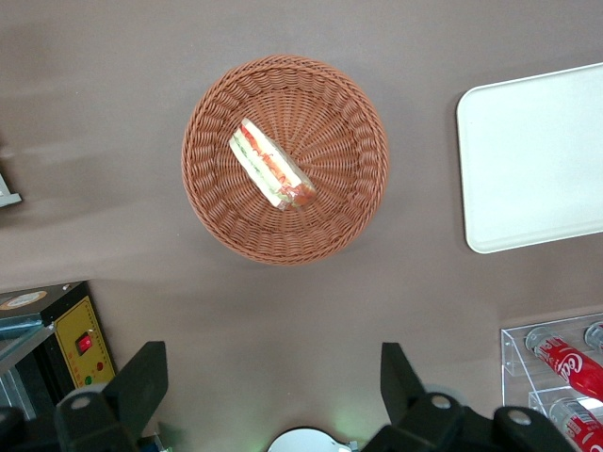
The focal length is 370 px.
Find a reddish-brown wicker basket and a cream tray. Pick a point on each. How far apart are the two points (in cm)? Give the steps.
Reddish-brown wicker basket: at (348, 207), depth: about 56.5 cm
Cream tray: at (537, 159), depth: about 57.6 cm
Difference in the image plane: about 31.2 cm
Depth difference = 57.6 - 56.5 = 1.1 cm
Distance = sqrt(difference in the image plane^2 + depth difference^2) = sqrt(31.2^2 + 1.1^2) = 31.2 cm
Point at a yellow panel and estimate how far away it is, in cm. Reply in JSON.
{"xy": [80, 338], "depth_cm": 56.3}
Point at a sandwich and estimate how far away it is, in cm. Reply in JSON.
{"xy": [271, 166], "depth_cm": 47.1}
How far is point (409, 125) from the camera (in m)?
0.56
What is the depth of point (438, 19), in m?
0.52
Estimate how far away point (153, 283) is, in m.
0.61
